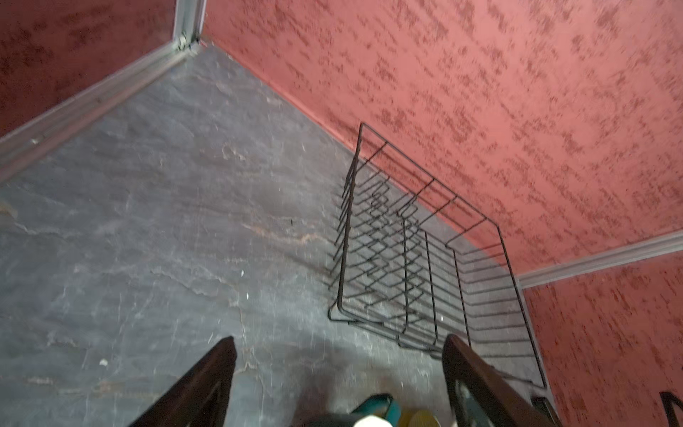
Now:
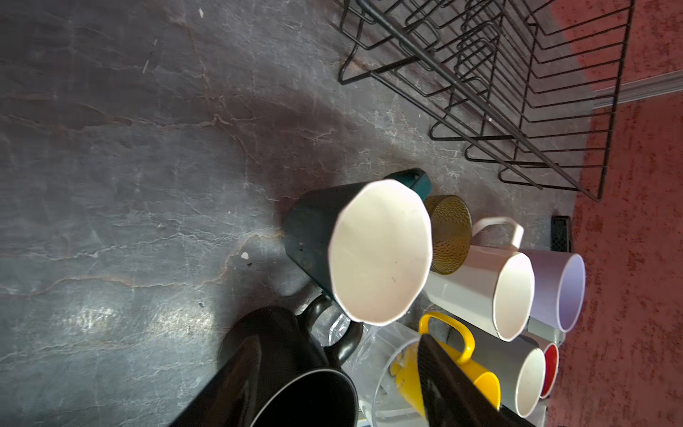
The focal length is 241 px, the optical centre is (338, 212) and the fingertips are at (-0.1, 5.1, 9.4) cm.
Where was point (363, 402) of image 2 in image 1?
out of view
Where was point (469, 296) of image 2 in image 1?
out of view
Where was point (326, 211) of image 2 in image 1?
out of view
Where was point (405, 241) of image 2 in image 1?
out of view
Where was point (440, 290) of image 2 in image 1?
out of view
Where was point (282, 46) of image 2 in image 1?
[292, 304]
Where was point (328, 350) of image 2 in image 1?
out of view
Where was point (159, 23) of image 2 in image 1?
[223, 308]
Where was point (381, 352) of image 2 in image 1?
out of view
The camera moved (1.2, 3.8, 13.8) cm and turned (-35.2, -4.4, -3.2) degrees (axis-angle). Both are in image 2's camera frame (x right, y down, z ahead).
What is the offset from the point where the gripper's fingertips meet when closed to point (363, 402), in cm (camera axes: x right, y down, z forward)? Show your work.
In image 1: out of view, so can't triangulate
Depth: about 19.8 cm
Right of the camera: about 2.1 cm
Down from the camera: about 14.7 cm
From the fingertips = (right, down, depth) - fingertips = (2.1, 14.7, 19.8) - (-0.1, 5.1, 9.4) = (2.2, 9.6, 10.4) cm
Would the fingertips close on that exact spot? no
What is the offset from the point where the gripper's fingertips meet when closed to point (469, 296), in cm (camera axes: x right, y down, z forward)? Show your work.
In image 1: out of view, so can't triangulate
Depth: about 24.3 cm
Right of the camera: about 13.2 cm
Down from the camera: about 8.0 cm
From the fingertips = (right, down, depth) - fingertips = (13.2, 8.0, 24.3) - (-0.1, 5.1, 9.4) = (13.3, 2.9, 14.9) cm
Would the fingertips close on that exact spot? no
